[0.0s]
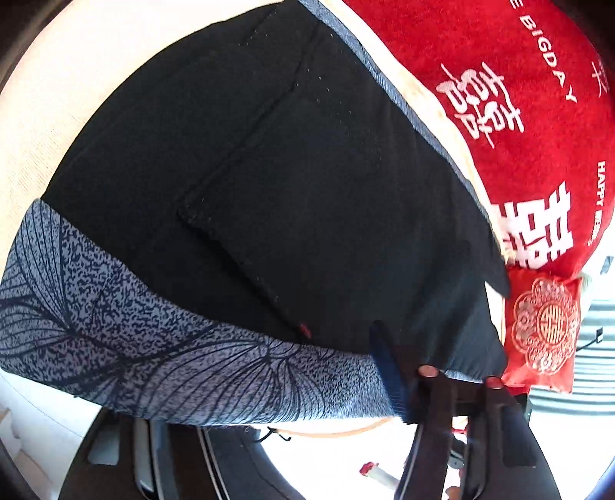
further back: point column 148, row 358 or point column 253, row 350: Point column 253, row 350.
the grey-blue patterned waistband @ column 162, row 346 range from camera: 3 in.
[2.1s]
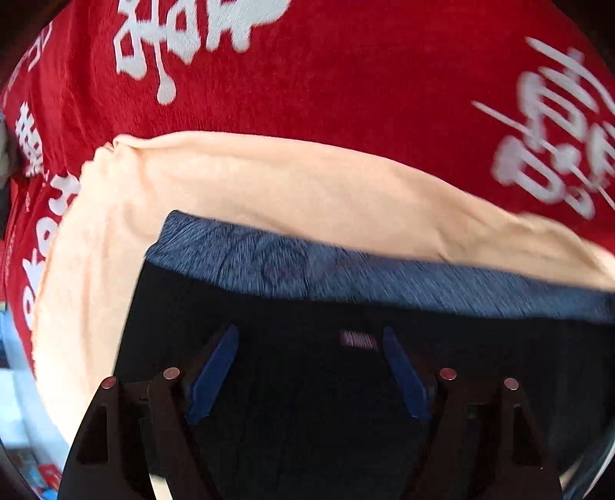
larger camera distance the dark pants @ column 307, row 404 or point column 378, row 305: Point column 378, row 305.
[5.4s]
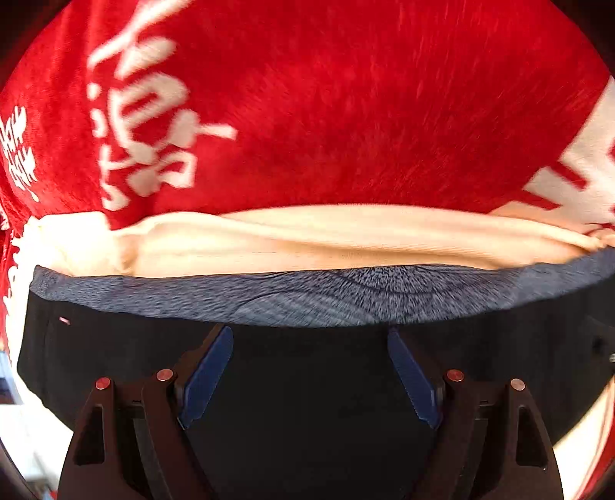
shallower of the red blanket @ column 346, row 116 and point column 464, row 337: The red blanket @ column 346, row 116.
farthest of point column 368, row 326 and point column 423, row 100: Point column 368, row 326.
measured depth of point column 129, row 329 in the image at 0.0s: 3 in.
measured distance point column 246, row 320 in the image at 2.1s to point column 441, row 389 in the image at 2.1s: 4 in.
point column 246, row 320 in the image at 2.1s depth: 5 in.
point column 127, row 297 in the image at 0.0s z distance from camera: 3 in.
